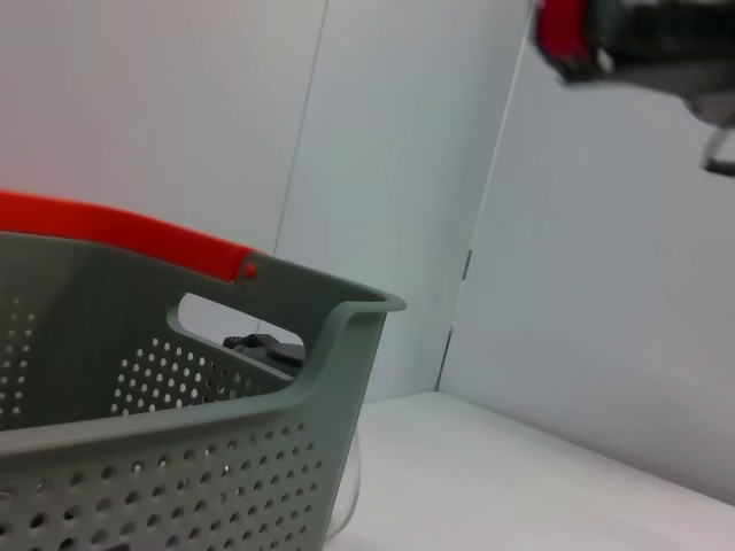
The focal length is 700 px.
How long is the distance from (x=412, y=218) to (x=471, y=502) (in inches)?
13.41

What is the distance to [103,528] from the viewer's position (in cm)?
20.9

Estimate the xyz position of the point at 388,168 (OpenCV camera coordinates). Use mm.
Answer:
(31, -123, 762)

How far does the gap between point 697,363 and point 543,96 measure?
0.385 m

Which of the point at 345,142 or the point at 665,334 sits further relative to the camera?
the point at 665,334

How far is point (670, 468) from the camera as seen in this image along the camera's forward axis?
0.836 m

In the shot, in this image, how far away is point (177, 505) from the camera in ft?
0.763

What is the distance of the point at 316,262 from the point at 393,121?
0.178 meters

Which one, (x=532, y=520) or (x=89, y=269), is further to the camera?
(x=532, y=520)

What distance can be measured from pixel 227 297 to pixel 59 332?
119 mm

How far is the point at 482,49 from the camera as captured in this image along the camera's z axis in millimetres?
863

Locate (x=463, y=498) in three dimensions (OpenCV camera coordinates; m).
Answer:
(0.091, 0.194, 0.624)

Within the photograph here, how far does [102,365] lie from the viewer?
0.454m

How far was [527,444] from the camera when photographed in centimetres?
83.2

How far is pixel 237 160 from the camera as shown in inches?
22.81

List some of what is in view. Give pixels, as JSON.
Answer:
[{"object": "red block", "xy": [565, 36]}]

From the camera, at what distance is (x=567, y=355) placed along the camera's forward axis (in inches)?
35.35

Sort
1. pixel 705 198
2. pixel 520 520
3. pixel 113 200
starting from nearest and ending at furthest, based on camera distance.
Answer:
pixel 113 200 → pixel 520 520 → pixel 705 198
